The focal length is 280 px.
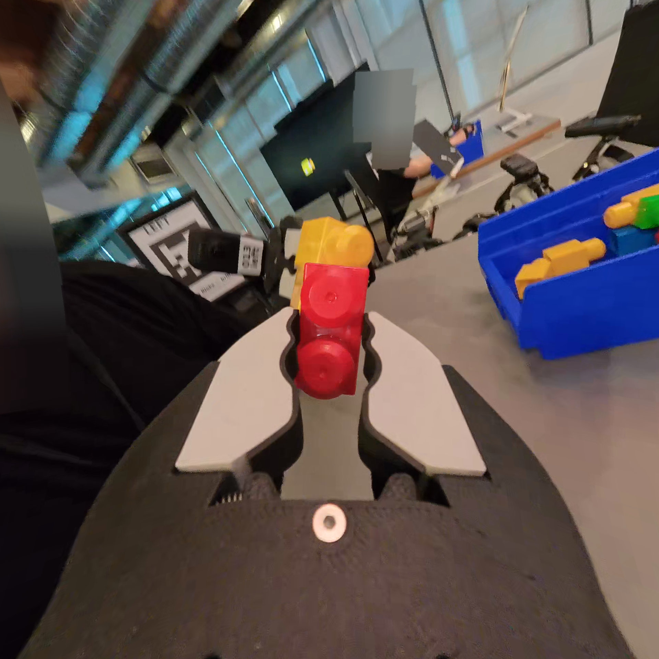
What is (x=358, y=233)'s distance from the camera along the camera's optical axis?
0.534 ft

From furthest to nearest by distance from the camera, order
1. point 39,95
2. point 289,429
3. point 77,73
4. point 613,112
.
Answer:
1. point 39,95
2. point 77,73
3. point 613,112
4. point 289,429

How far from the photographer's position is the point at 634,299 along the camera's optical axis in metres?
0.23

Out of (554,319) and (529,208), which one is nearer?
(554,319)

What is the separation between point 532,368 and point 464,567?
1.029ft

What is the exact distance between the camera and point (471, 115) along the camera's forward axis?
3945mm

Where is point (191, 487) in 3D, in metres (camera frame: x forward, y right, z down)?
(0.059, -0.030, 0.034)

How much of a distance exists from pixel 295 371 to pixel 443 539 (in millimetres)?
72

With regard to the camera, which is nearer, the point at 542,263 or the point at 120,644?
the point at 120,644

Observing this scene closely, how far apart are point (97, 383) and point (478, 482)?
0.37m

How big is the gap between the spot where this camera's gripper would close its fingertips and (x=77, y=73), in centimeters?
398.5

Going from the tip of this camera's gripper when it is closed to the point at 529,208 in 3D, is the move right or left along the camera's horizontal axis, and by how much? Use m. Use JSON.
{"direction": "right", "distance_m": 0.273}

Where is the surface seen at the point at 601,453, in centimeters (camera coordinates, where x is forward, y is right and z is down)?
(20.7, 20.3, 9.3)

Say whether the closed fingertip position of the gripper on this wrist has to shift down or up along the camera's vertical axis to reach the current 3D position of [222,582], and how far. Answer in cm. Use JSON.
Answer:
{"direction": "down", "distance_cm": 4.7}

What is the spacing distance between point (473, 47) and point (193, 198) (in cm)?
484.3

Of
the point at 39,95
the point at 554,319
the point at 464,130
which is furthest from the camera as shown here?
the point at 39,95

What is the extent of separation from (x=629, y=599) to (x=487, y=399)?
0.517 feet

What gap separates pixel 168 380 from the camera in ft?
1.17

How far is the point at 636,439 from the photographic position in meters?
0.20

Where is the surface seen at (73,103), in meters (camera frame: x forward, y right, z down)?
(2.763, -2.560, -2.255)

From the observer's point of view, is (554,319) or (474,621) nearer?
(474,621)

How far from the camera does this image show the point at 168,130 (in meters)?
4.81

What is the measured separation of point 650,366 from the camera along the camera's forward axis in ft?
0.78

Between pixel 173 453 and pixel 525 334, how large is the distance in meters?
0.31

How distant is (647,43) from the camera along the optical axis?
804 mm

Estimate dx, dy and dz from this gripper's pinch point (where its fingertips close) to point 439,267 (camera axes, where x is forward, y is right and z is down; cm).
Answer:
(45.3, 23.7, -12.7)

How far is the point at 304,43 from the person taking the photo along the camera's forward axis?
13.163 feet
